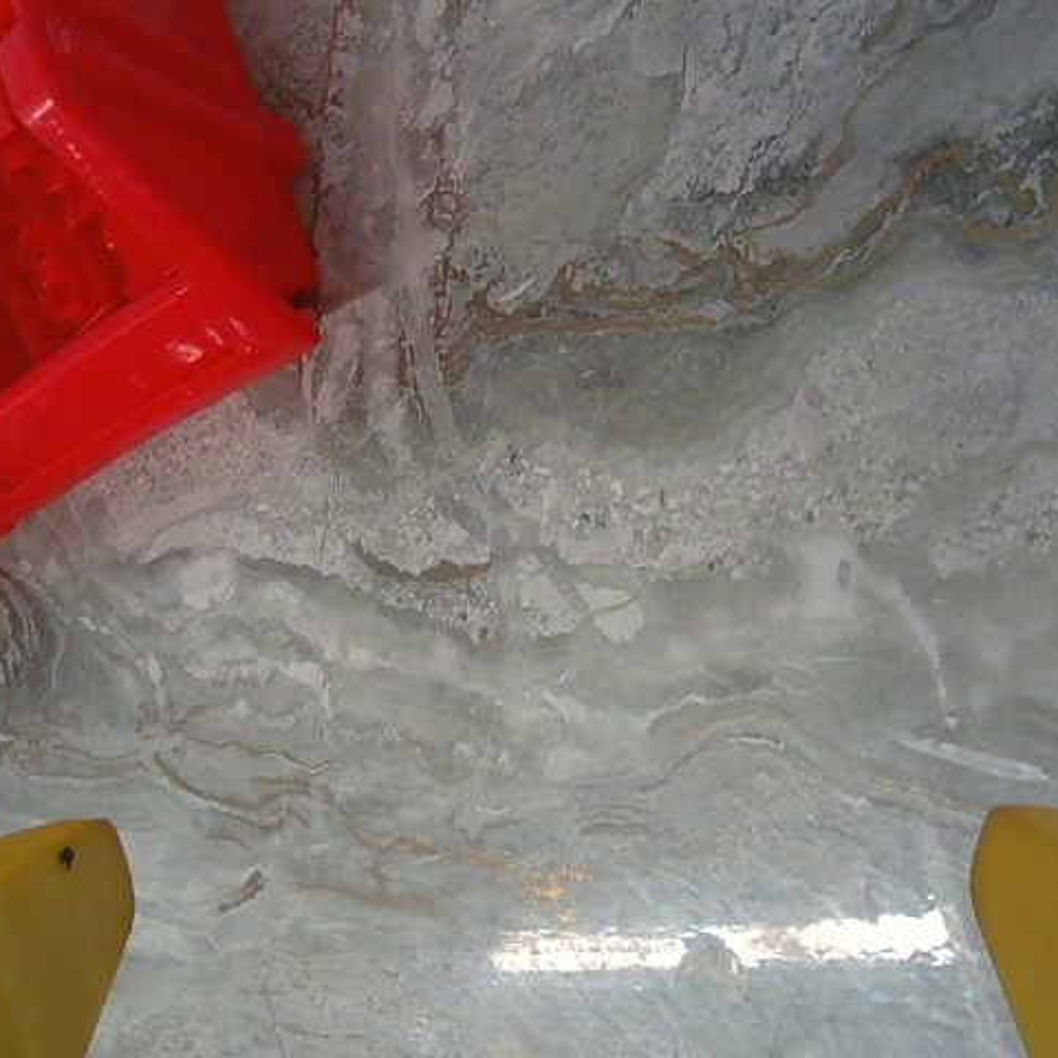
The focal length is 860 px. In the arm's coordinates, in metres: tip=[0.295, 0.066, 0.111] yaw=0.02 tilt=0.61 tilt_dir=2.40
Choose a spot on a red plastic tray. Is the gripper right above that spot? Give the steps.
Red plastic tray: pixel (71, 252)
Spot straight below the gripper: (760, 681)
Error right in the picture ~ -0.168 m
Error up in the picture ~ 0.106 m
Picture right, in the arm's axes = (cos(yaw), sin(yaw)) = (cos(0.02), sin(0.02)) = (1.000, 0.020)
Picture up, in the arm's axes = (-sin(yaw), cos(yaw)) = (-0.020, 1.000)
Move = error right * picture right + error up * picture up = -0.168 * (1.000, 0.020) + 0.106 * (-0.020, 1.000) = (-0.170, 0.103) m
Target = tip + move = (0.295, 0.066) + (-0.170, 0.103) = (0.125, 0.169) m
Length of the move = sqrt((-0.170)**2 + 0.103**2) = 0.199 m
Lined up (within 0.02 m)? 0.199 >= 0.02, so no
